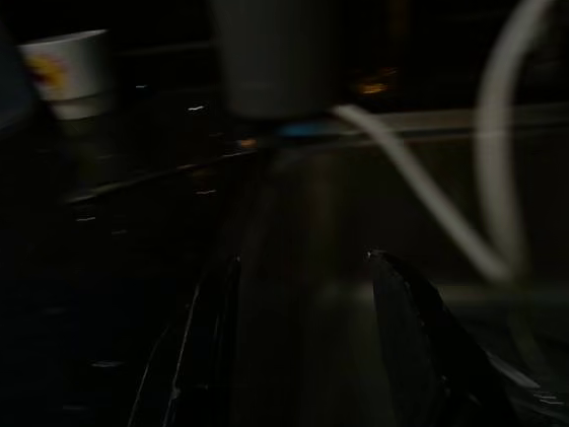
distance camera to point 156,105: 44.7 cm
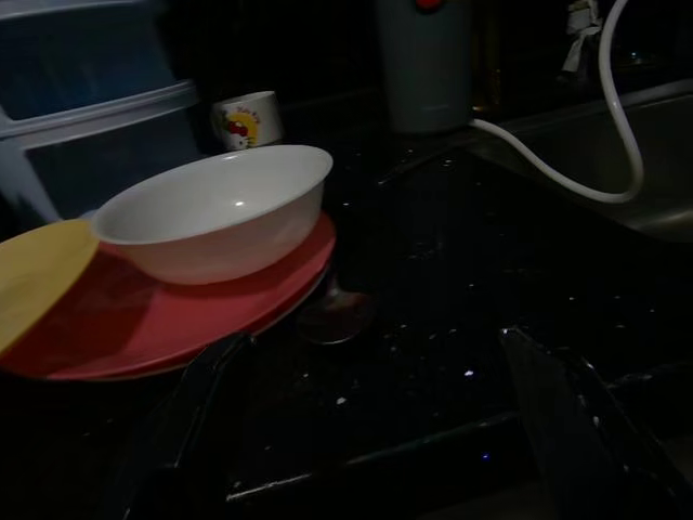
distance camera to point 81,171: 44.4 cm
